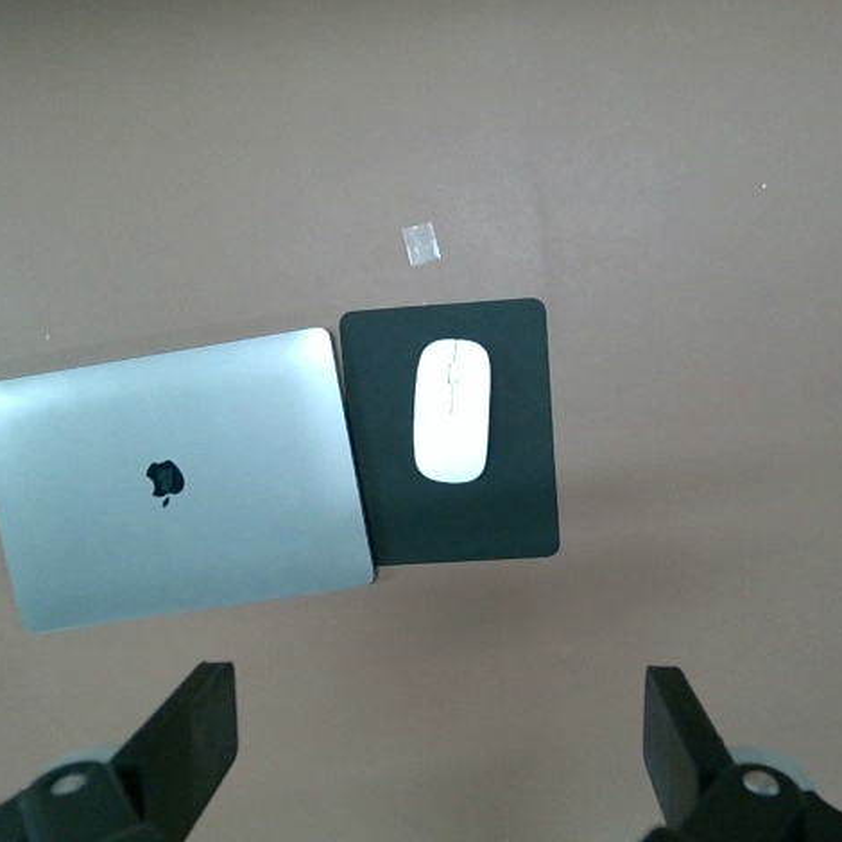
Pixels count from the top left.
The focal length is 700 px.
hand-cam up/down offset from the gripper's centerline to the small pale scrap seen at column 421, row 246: up by 16.3 cm
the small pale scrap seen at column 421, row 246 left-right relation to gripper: left
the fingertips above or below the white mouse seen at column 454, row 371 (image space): below
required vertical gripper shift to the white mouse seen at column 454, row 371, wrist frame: up by 6.6 cm
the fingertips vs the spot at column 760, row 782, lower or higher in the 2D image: higher
